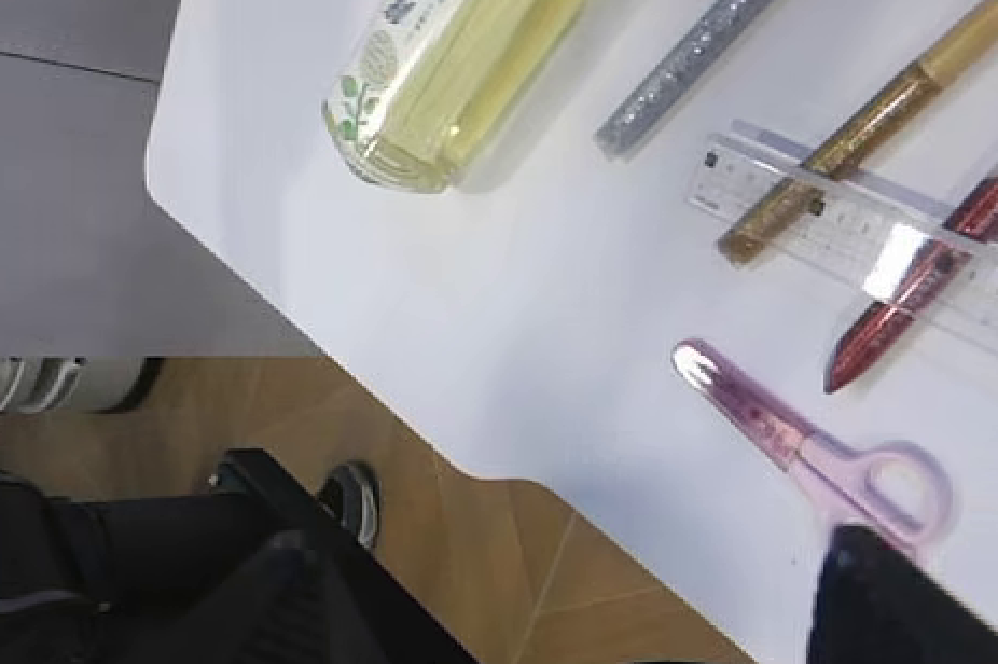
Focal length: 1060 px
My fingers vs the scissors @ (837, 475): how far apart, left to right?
Should be 4.0 in right.
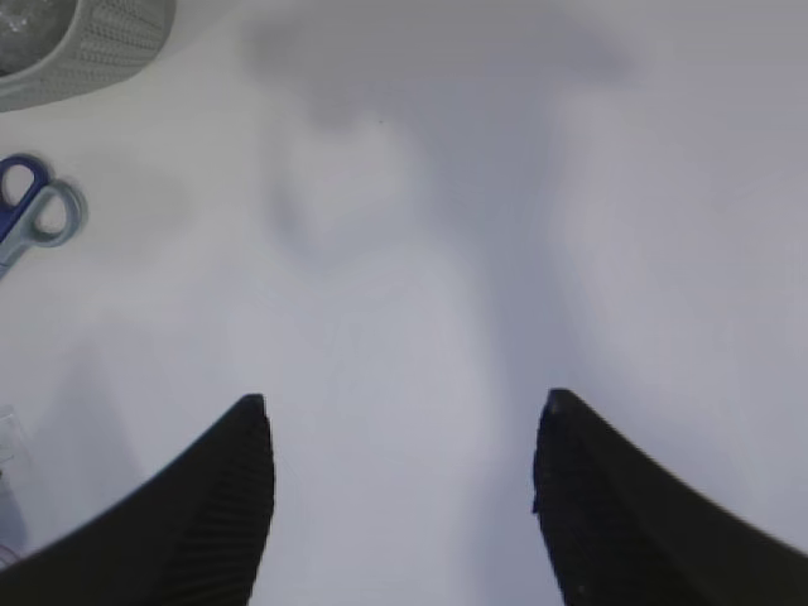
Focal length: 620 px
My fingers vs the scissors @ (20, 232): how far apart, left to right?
Should be 7.7 in left.
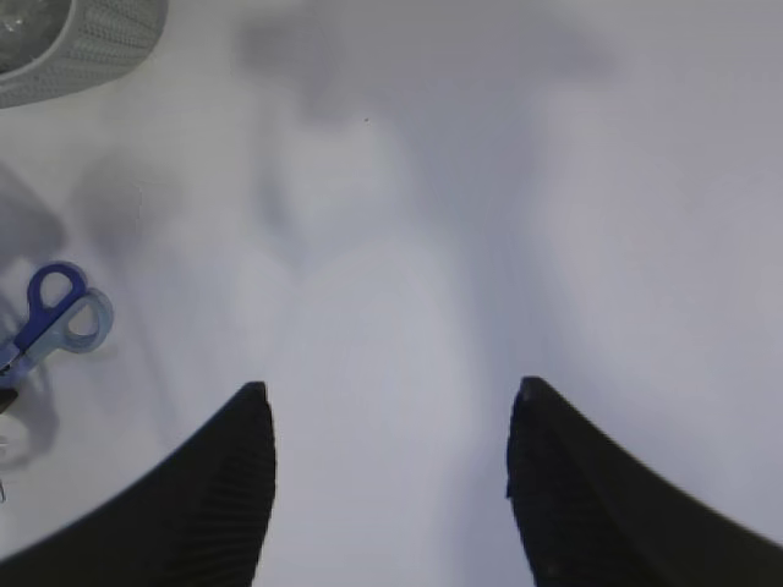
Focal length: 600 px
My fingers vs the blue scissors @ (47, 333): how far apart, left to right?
Should be 7.3 in left.
